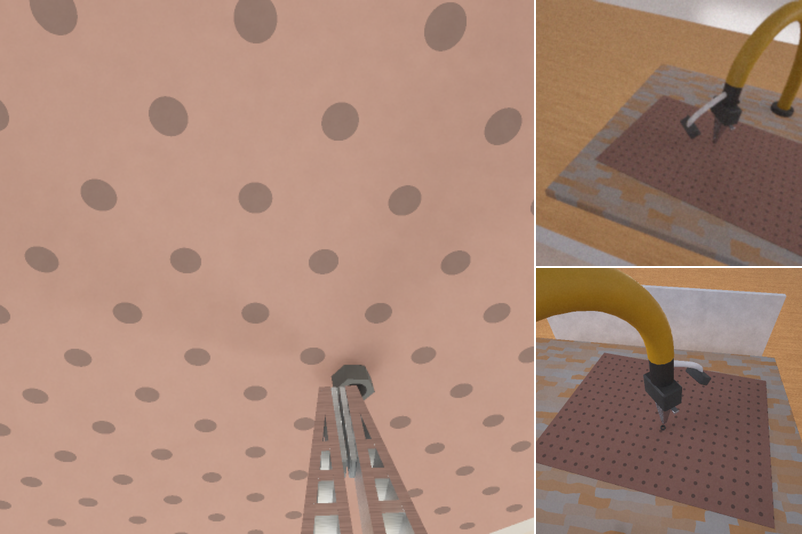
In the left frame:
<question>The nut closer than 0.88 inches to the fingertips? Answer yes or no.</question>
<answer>Yes.</answer>
